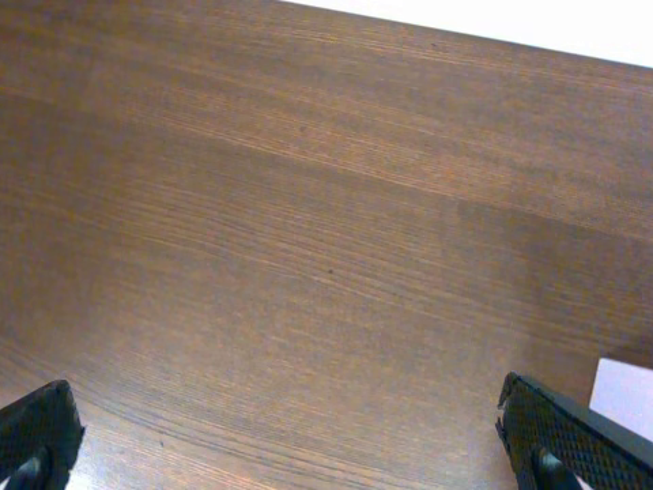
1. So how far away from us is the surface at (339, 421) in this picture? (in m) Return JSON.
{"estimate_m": 0.378}
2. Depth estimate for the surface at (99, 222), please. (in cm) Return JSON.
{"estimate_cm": 40.8}
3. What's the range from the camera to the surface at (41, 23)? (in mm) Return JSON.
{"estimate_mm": 437}
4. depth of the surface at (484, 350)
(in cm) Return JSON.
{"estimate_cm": 37.9}
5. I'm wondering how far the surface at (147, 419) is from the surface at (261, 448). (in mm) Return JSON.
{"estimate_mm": 107}
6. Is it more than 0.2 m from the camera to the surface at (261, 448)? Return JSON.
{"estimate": true}
